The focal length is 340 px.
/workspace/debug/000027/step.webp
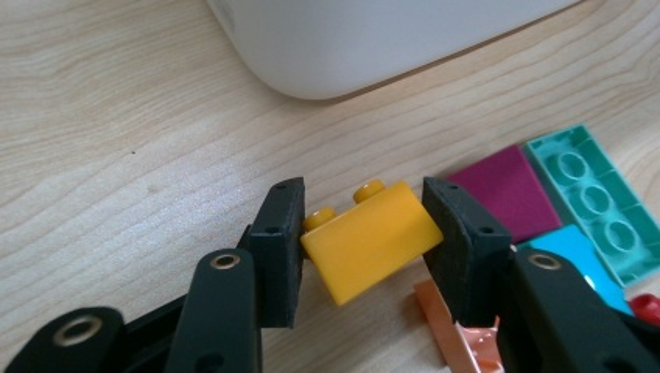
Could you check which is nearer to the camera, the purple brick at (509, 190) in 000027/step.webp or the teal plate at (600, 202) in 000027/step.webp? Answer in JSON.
{"estimate": "purple brick"}
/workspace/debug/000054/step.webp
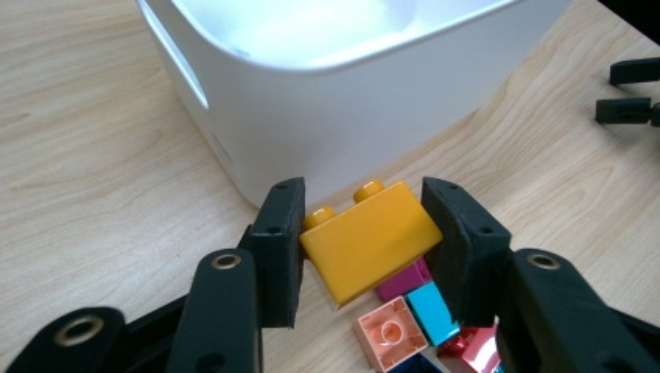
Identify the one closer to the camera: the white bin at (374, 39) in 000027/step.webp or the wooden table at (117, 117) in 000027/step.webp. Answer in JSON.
{"estimate": "white bin"}
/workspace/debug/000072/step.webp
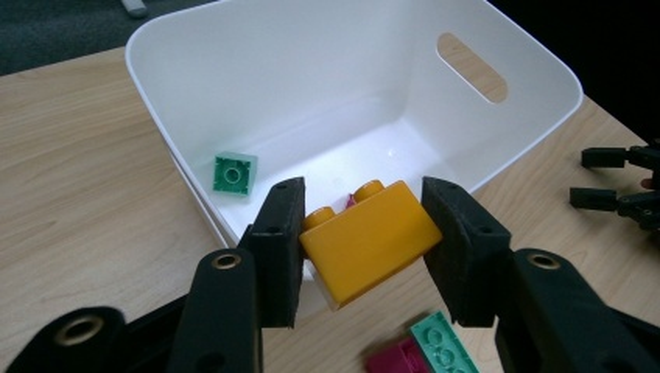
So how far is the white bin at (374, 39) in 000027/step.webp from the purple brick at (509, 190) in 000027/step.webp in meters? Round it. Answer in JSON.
{"estimate_m": 0.07}
